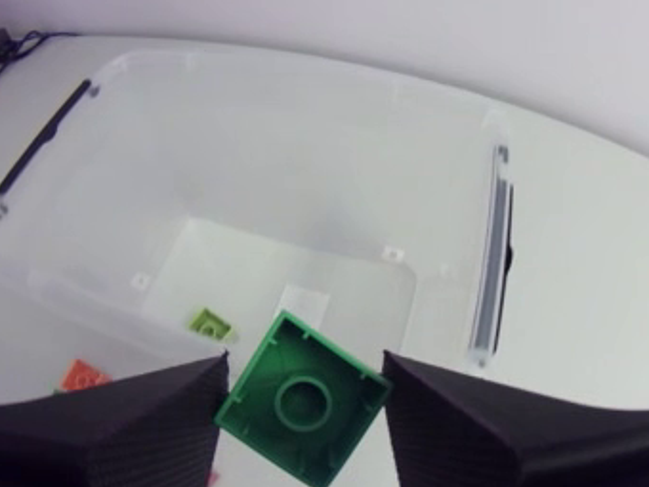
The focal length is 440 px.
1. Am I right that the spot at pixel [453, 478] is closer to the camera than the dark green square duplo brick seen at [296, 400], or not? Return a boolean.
True
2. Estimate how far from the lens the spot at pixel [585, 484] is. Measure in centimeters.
Looks like 4.6 centimeters.
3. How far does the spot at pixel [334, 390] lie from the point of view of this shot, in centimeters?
Approximately 12.3 centimeters.
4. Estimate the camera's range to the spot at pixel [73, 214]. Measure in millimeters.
I'd estimate 272 millimeters.
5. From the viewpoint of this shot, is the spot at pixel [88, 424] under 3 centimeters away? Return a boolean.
False
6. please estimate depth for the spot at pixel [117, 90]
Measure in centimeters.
That's 28.2 centimeters.
